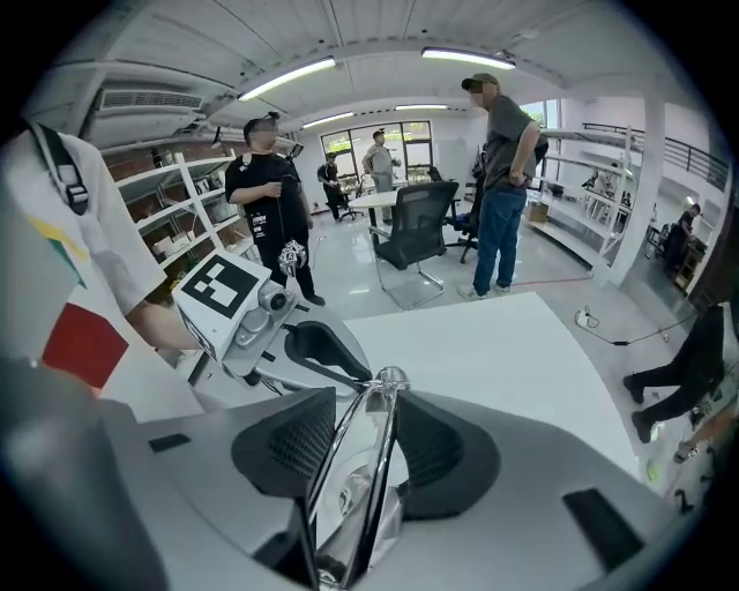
the surface at x=425, y=219 depth (from camera): 108.0 cm
farthest of the surface at x=408, y=202 and the surface at x=210, y=304: the surface at x=408, y=202
deeper of the surface at x=267, y=367 and the surface at x=493, y=222: the surface at x=493, y=222
the surface at x=420, y=254 distance from lens: 124.0 cm
the surface at x=238, y=186 distance from lens: 86.1 cm
range the surface at x=267, y=367 to the surface at x=425, y=219: 122.3 cm
